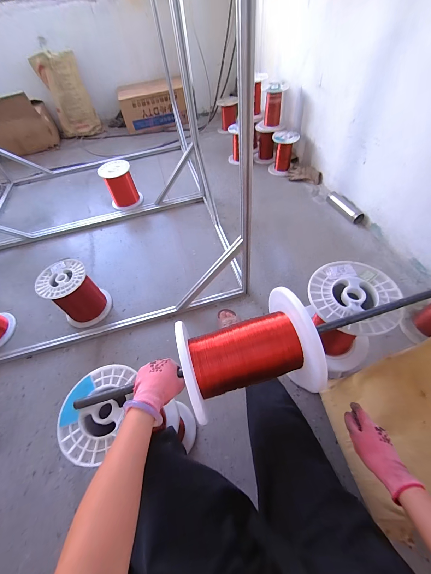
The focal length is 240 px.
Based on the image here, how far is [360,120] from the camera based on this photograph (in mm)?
1132

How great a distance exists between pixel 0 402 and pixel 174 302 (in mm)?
750

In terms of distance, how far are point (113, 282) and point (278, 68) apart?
1.75 metres

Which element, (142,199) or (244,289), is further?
(142,199)

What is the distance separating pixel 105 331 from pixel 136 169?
50.72 inches

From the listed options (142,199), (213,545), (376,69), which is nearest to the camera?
(213,545)

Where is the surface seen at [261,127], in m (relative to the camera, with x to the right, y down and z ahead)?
(0.313, -1.089, 1.653)

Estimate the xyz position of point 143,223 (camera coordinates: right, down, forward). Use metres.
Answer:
(-0.452, -0.399, 1.518)

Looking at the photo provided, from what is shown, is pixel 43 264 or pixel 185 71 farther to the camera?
pixel 43 264

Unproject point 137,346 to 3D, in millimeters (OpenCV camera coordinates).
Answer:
(-327, 248, 1011)

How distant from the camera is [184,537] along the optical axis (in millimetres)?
373

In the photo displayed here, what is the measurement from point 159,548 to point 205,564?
0.237 feet

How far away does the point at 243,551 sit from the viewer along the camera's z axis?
1.266 feet

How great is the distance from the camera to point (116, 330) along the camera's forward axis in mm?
1064

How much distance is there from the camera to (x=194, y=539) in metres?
0.38

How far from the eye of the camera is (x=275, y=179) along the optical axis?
64.85 inches

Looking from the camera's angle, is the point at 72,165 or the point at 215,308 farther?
the point at 72,165

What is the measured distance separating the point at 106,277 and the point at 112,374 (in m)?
0.85

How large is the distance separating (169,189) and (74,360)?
1.09 meters

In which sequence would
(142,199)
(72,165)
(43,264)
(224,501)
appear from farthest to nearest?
(72,165), (142,199), (43,264), (224,501)

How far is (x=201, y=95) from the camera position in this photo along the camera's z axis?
2.05m

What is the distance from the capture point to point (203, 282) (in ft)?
3.11

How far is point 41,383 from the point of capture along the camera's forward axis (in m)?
0.95
